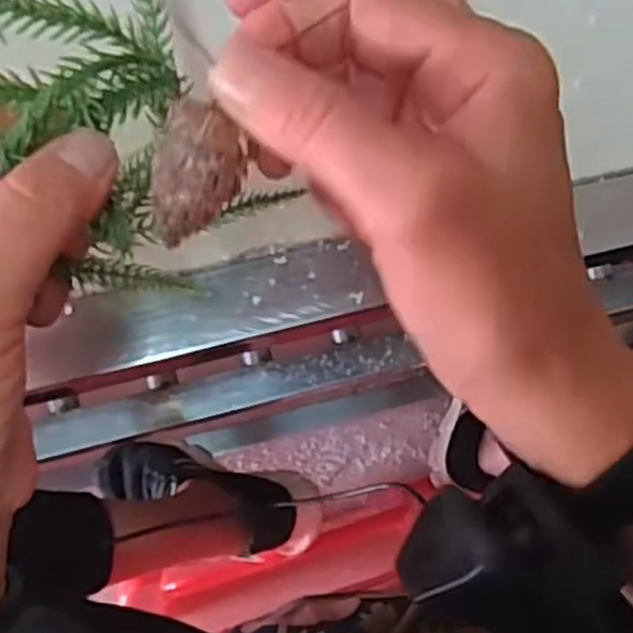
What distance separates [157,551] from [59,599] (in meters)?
0.11

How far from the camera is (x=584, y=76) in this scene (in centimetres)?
33.9

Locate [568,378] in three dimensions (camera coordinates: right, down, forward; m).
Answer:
(0.062, 0.015, 0.197)

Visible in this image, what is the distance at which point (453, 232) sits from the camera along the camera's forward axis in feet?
0.59

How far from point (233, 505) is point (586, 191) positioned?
509mm

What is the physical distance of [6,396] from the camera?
20.6 centimetres

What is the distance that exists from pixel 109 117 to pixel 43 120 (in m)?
0.02

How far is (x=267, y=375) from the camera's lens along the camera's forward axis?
0.53 meters

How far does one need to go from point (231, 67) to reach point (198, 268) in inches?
5.06

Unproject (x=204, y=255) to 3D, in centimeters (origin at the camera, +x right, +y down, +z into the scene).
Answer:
(-4.0, -2.1, 32.2)

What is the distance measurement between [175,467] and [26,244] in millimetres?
671

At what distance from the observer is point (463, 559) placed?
0.21 m

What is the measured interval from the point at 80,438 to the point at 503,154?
375mm

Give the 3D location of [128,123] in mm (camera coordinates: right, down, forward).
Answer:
(-48, -49, 237)

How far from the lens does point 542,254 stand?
18.6 centimetres

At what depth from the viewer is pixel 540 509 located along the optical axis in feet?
0.69

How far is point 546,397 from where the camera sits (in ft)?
0.65

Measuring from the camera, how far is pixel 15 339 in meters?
0.21
